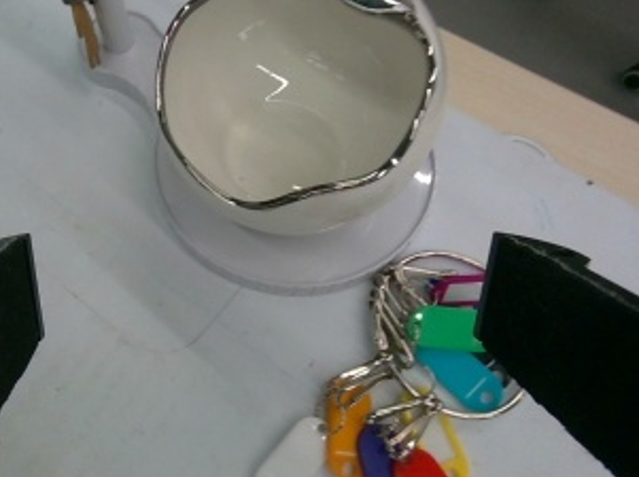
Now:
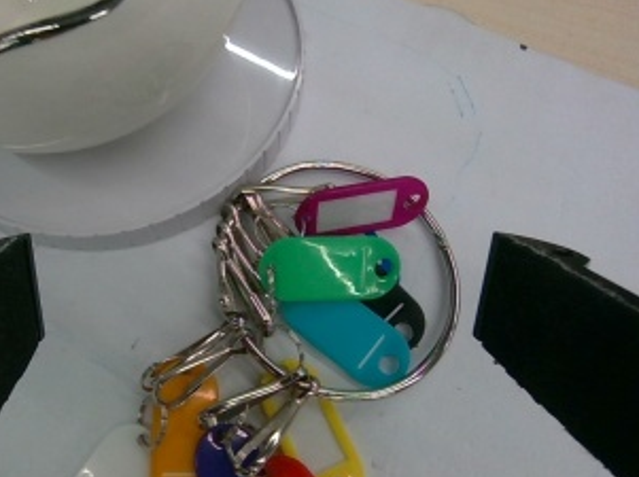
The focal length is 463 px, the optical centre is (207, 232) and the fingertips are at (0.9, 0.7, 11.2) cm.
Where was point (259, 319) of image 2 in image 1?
[402, 356]
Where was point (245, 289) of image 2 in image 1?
[395, 335]
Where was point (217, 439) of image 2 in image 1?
[374, 432]
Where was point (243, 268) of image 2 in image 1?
[391, 320]
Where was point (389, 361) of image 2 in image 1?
[487, 395]
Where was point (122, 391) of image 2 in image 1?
[303, 394]
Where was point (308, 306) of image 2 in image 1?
[435, 352]
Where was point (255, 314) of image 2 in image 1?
[401, 353]
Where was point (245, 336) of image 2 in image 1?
[392, 366]
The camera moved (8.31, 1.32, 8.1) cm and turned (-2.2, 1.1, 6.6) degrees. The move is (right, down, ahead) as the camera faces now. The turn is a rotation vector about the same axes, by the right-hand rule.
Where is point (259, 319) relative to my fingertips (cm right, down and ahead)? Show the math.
In image 1: (402, 356)
Lens distortion: small
With the camera's turn undone = (402, 356) rotated by (2.2, -1.1, -6.6) degrees = (402, 314)
Parallax in x = 402 − 259 = 143 px
Pixels from centre = 402 − 207 = 195 px
Depth = (focal length × move right − pixels from centre × move ahead) ÷ parallax = (463 × 8.31 − 195 × 8.1) ÷ 143 = (3847.53 − 1579.5) ÷ 143 = 2268.03 ÷ 143 = 15.9 cm
Right of the camera = (x − centre x) × depth ÷ focal length = (259 − 207) × 15.9 ÷ 463 = 1.8 cm
Down from the camera = (y − centre y) × depth ÷ focal length = (319 − 232) × 15.9 ÷ 463 = 3.0 cm
Offset = (right, down, depth) − fingertips = (1.8, 3.0, 15.9) − (0.9, 0.7, 11.2) = (0.9, 2.3, 4.7) cm
Is that point where the fingertips would close? no
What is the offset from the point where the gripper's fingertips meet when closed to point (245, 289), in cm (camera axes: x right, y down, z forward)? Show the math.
In image 1: (395, 335)
Lens distortion: small
With the camera's turn undone = (395, 335) rotated by (2.2, -1.1, -6.6) degrees = (393, 294)
Parallax in x = 393 − 245 = 148 px
Pixels from centre = 393 − 207 = 186 px
Depth = (focal length × move right − pixels from centre × move ahead) ÷ parallax = (463 × 8.31 − 186 × 8.1) ÷ 148 = (3847.53 − 1506.6) ÷ 148 = 2340.93 ÷ 148 = 15.8 cm
Right of the camera = (x − centre x) × depth ÷ focal length = (245 − 207) × 15.8 ÷ 463 = 1.3 cm
Down from the camera = (y − centre y) × depth ÷ focal length = (289 − 232) × 15.8 ÷ 463 = 1.9 cm
Offset = (right, down, depth) − fingertips = (1.3, 1.9, 15.8) − (0.9, 0.7, 11.2) = (0.4, 1.2, 4.6) cm
Is that point where the fingertips would close? no
